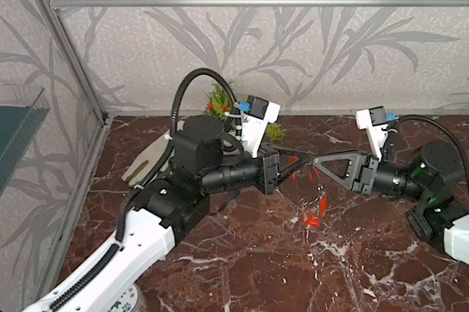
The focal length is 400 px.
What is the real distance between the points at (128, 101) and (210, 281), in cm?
64.9
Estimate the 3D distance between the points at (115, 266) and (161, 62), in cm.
79.4
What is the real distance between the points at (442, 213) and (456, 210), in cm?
2.3
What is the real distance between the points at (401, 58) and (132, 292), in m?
0.92
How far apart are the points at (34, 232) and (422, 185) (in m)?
0.88
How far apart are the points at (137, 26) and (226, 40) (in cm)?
23.6
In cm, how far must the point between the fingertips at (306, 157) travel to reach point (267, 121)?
10.5
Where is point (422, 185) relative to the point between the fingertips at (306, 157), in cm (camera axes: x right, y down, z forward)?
17.9, 4.3, -4.7
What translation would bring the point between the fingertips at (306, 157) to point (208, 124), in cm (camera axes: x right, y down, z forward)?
-14.7, -4.9, -11.8
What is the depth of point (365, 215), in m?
1.01
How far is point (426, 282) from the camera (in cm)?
90.3
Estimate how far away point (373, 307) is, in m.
0.87
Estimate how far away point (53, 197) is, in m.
1.03
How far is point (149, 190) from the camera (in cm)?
55.1
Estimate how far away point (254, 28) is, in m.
1.06
